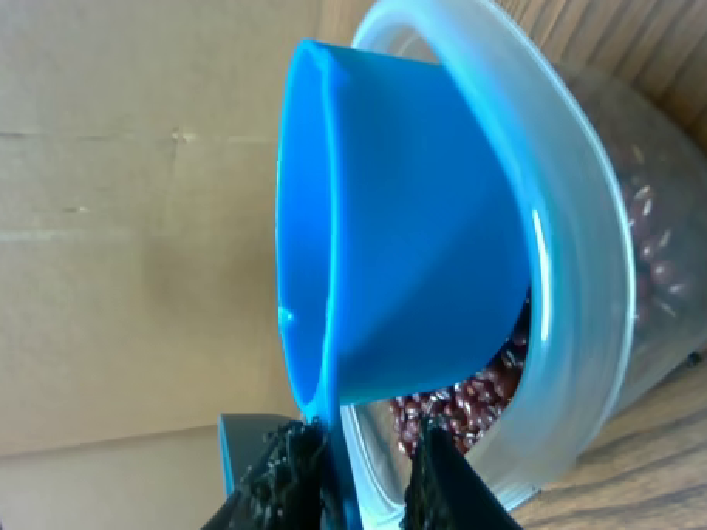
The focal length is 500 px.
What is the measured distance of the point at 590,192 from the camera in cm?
7.2

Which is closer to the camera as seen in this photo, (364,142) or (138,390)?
(364,142)

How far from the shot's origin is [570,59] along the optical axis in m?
0.159

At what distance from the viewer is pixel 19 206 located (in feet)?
1.701

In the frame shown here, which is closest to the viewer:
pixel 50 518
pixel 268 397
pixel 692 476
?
pixel 692 476

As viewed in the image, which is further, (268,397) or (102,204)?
(268,397)

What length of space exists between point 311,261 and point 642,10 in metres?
0.122

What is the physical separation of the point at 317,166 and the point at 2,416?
98.0 centimetres

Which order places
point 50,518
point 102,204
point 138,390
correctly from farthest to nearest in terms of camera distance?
1. point 50,518
2. point 138,390
3. point 102,204

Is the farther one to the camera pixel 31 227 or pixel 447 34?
pixel 31 227

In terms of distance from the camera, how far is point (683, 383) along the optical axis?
13.2cm

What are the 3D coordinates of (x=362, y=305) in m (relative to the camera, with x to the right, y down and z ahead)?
(0.002, 0.007, 0.090)

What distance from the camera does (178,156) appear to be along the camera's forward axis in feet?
1.681

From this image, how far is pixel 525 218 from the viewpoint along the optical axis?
0.241 feet

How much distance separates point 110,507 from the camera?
1056 millimetres

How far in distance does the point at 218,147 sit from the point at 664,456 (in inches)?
18.52

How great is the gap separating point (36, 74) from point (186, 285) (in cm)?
32.9

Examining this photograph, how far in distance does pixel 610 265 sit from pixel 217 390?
989 mm

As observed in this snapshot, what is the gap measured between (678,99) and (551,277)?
9.1 centimetres

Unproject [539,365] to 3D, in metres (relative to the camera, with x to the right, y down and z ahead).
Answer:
(0.028, 0.015, 0.075)

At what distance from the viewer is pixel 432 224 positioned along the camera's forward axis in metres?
0.091

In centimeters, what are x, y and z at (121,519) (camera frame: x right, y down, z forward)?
(-47.8, 52.8, 104.9)

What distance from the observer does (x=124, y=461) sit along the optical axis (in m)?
1.111
